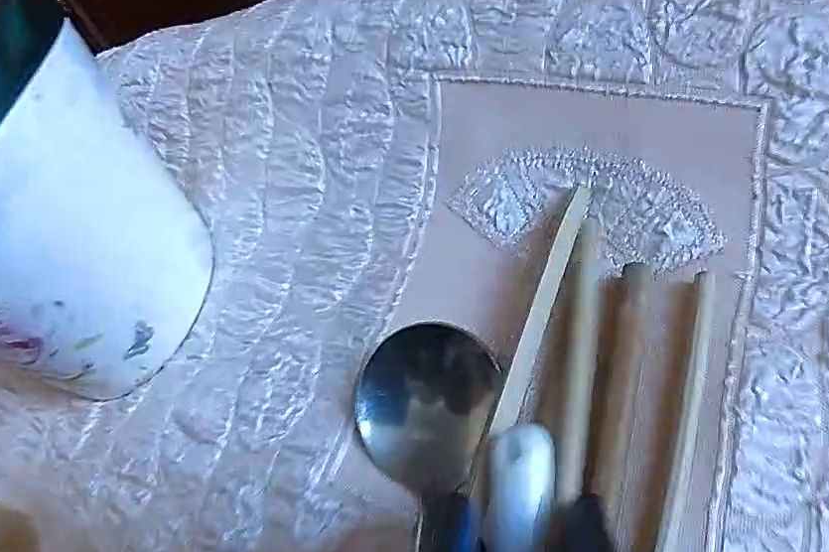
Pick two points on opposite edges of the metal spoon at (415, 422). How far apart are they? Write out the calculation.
Physical span ≈ 4.2 cm
Opposite edges: (394, 480), (451, 326)
Span in the image = √((451 - 394)² + (480 - 326)²) = 164 px
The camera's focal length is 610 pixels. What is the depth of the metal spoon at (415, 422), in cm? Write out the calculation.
Distance = focal length · physical span / span in the image = 610 · 4.2 / 164 = 15.6 cm
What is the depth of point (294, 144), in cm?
20.6
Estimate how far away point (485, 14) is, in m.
0.171
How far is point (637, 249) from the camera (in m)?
0.161
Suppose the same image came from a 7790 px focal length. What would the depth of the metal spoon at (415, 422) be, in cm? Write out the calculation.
Distance = focal length · physical span / span in the image = 7790 · 4.2 / 164 = 199.5 cm
